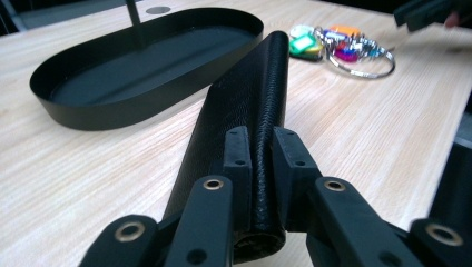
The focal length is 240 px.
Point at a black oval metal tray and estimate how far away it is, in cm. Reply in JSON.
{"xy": [110, 81], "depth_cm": 28.9}
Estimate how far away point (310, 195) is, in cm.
7.4
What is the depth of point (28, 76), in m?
0.30
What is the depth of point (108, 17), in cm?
45.9
